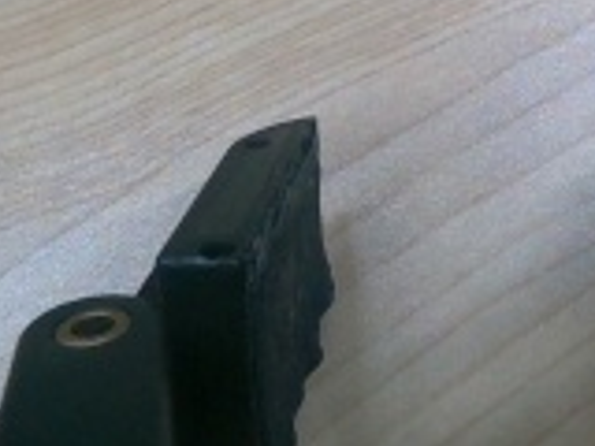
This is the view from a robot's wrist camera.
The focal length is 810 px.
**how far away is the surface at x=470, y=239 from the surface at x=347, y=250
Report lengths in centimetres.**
1.7 cm

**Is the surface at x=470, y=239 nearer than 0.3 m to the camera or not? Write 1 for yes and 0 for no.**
1

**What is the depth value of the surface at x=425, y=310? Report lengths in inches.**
4.2 in

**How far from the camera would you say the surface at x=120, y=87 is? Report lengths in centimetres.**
12.5 cm

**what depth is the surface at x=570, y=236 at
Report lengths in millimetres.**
107 mm

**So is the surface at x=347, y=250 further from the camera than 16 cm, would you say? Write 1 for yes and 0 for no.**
0

